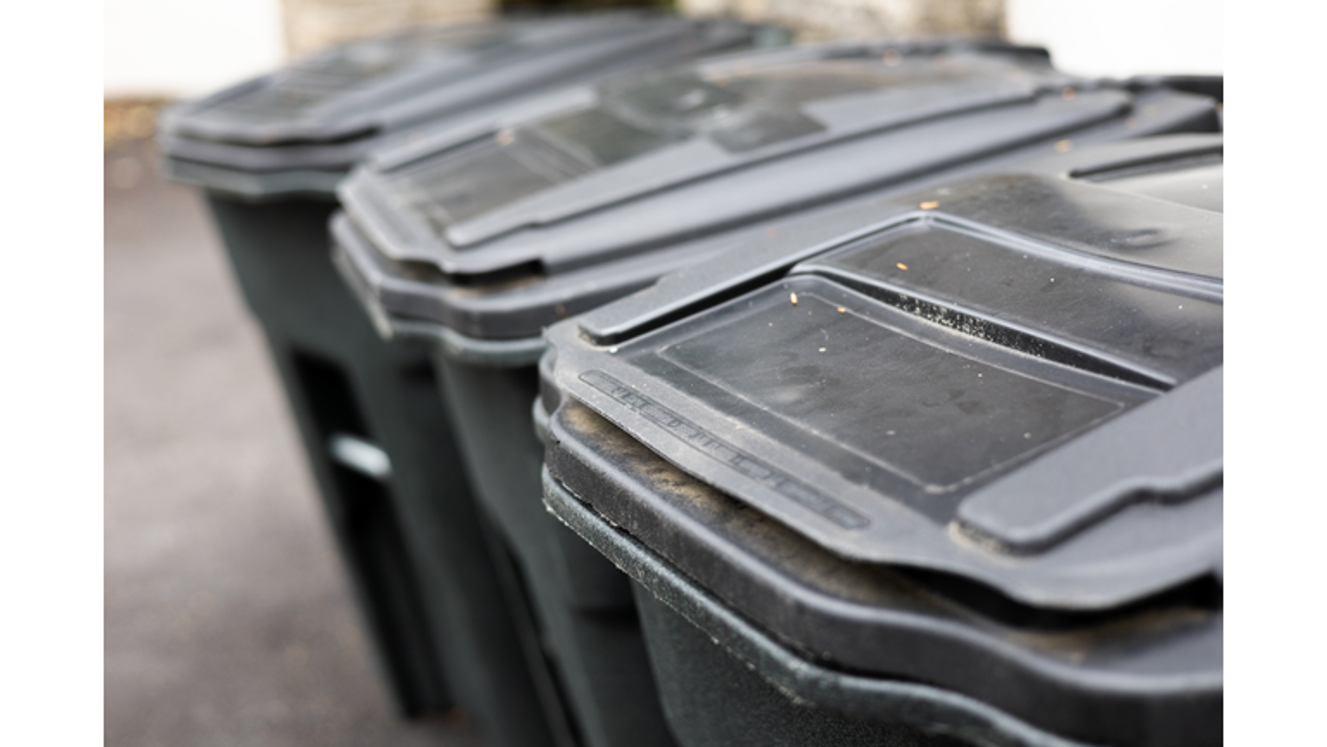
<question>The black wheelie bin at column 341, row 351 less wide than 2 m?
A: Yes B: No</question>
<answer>A</answer>
